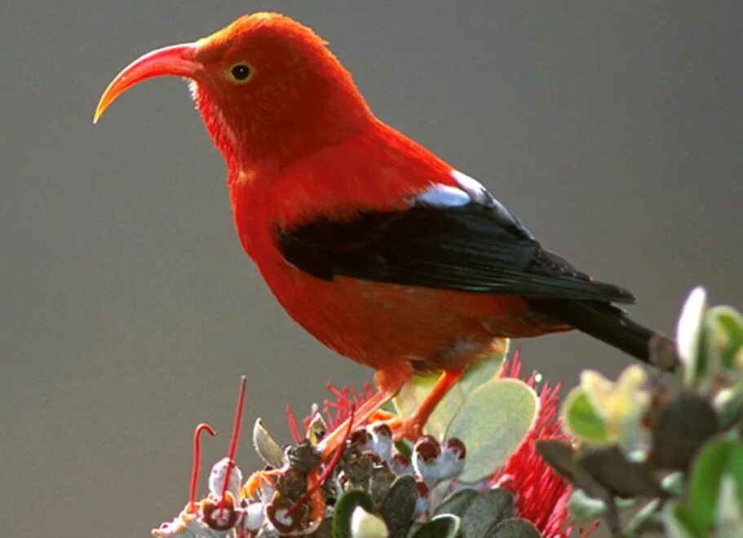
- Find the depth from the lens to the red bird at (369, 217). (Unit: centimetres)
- Roughly 37.0 centimeters.
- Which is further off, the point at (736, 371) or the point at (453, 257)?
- The point at (453, 257).
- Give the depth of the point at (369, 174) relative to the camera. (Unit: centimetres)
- Roughly 37.3 centimeters.
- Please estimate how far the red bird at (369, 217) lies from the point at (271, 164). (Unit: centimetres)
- Roughly 2.6 centimeters.
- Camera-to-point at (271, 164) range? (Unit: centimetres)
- Roughly 38.0 centimeters.
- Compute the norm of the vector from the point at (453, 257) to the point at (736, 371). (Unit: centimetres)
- Roughly 14.2 centimeters.
